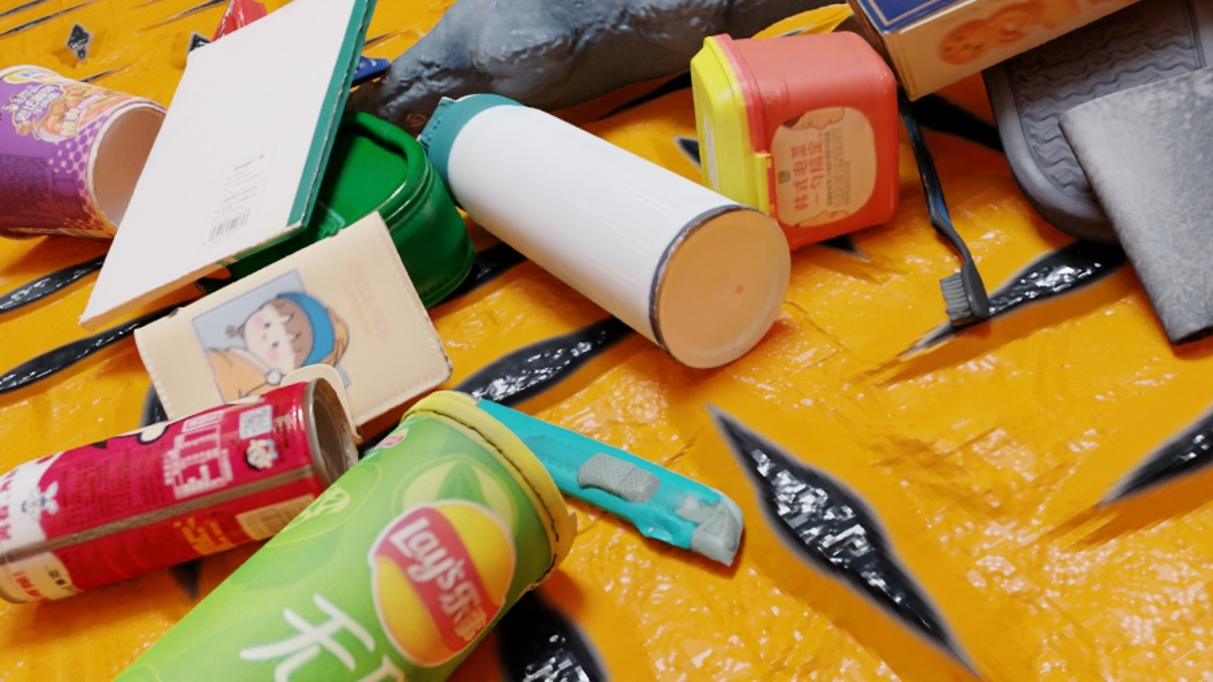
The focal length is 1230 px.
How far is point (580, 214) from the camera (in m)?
0.527
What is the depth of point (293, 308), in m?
0.503
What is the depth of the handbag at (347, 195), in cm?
60.2
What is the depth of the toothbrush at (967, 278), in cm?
54.0
